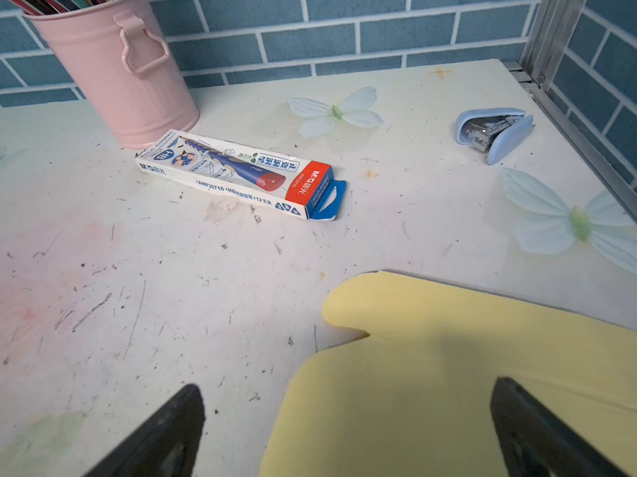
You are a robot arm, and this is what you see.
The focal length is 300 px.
[request] Answer false or true: in the wrist camera view, the gripper is to the left of the blue stapler.
[reply] True
[request] If the gripper's shell got scuffed by the blue stapler, which side, right or left in the camera's view, would the scuff least likely be on?
[reply] Left
